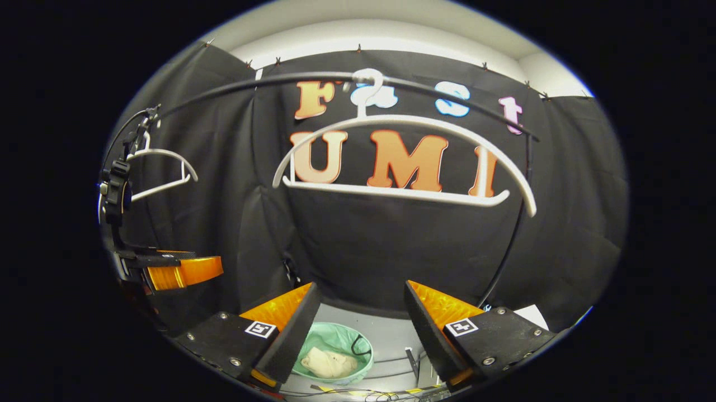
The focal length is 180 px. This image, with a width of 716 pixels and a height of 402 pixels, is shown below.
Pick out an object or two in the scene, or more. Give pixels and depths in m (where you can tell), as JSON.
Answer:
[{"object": "bare white hanger", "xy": [404, 192]}, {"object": "black rail", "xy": [472, 105], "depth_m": 0.223}]

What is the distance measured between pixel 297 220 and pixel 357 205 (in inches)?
17.34

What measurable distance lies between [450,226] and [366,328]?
38.59 inches

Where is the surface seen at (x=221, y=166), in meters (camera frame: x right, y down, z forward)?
(-0.752, -0.238, 0.724)

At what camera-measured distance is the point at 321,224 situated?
1031 mm

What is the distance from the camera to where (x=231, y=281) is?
0.724m

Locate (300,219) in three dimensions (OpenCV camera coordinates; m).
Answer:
(-0.383, 0.101, 1.082)

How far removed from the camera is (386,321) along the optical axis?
104.5cm

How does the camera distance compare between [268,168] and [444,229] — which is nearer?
[444,229]

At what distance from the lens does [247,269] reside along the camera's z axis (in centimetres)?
85.5

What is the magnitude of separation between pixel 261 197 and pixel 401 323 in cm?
140.9

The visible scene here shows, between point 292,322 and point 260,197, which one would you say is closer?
point 292,322

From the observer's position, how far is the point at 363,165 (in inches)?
34.39

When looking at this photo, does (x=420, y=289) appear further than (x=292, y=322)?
Yes

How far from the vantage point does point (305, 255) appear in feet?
3.904

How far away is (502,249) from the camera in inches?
32.10

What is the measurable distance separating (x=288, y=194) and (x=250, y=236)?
39.1 centimetres

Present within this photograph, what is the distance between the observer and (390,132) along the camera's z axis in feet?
2.611
